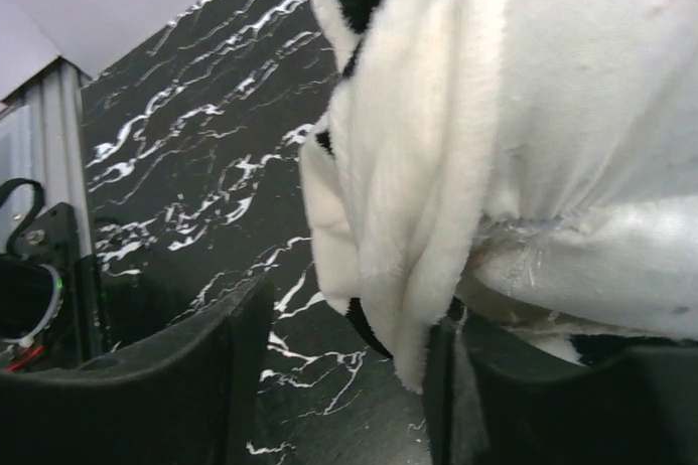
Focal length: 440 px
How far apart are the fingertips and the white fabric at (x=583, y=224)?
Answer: 3.2 in
